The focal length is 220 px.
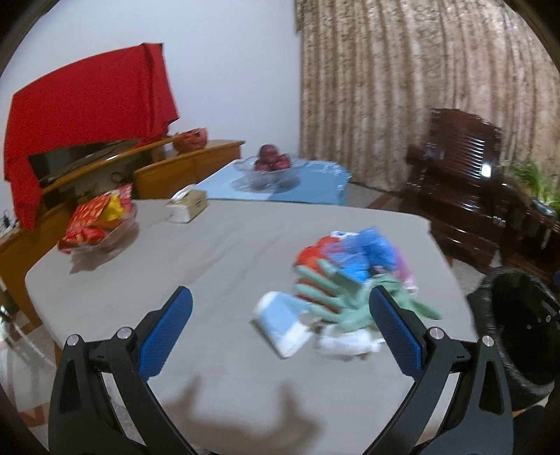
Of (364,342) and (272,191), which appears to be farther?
(272,191)

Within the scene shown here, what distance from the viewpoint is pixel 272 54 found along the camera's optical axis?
69.85 inches

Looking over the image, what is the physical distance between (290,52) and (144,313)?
280.2 cm

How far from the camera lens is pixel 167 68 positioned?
1.113 meters

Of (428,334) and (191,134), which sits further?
(191,134)

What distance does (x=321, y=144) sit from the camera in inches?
96.00

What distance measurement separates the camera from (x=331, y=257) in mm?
349

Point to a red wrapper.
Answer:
(313, 254)

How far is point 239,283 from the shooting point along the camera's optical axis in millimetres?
369

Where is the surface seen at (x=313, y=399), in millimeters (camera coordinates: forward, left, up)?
(191, -37, -197)

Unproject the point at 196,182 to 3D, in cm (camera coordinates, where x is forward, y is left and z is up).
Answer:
(133.6, 57.3, 31.2)

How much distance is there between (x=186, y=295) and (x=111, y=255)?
526 mm

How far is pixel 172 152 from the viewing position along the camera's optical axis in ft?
4.193

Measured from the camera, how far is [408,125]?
5.483ft

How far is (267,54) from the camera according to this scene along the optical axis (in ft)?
5.700

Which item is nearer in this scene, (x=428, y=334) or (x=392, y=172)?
(x=428, y=334)

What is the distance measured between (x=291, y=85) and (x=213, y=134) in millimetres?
1209

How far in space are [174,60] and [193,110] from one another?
491 mm
